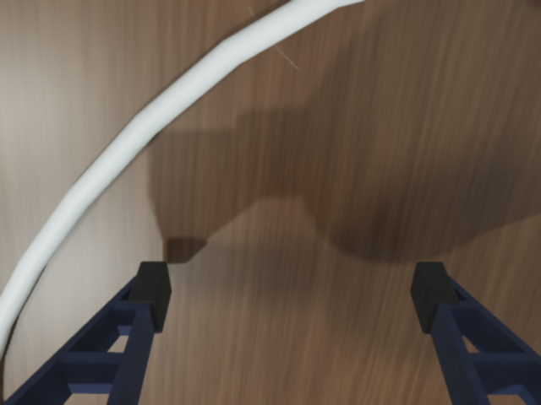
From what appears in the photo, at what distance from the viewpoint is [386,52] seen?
0.398 ft

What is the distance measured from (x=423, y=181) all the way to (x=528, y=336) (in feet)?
0.225

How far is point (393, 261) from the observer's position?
0.145m

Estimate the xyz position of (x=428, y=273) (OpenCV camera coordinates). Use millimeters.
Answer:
(41, 19, 125)

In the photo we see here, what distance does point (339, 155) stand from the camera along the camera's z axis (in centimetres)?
13.1

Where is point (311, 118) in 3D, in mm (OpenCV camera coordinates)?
(11, -22, 127)

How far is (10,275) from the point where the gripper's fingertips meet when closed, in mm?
82

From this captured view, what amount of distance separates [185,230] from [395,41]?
0.076 metres

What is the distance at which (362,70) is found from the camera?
0.403 feet

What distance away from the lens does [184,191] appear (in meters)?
0.134

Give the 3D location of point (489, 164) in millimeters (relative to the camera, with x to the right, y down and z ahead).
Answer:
(61, -10, 134)

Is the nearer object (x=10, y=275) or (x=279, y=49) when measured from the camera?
(x=279, y=49)

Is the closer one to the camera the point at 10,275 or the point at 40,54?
the point at 40,54

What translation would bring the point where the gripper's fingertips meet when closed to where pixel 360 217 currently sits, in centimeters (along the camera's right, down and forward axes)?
(2.0, -1.6, 0.5)

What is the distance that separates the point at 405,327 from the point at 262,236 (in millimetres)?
57

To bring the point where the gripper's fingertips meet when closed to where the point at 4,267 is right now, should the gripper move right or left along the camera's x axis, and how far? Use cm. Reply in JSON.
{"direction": "left", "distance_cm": 8.3}

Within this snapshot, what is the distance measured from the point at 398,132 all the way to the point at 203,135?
0.171 ft

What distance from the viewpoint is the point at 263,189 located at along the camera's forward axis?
134mm

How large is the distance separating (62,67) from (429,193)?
0.337 feet

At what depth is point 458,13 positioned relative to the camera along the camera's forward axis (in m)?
0.118

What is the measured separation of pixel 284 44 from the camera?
0.120m

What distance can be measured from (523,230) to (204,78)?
10.2cm

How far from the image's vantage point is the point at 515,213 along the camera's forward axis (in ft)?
0.460
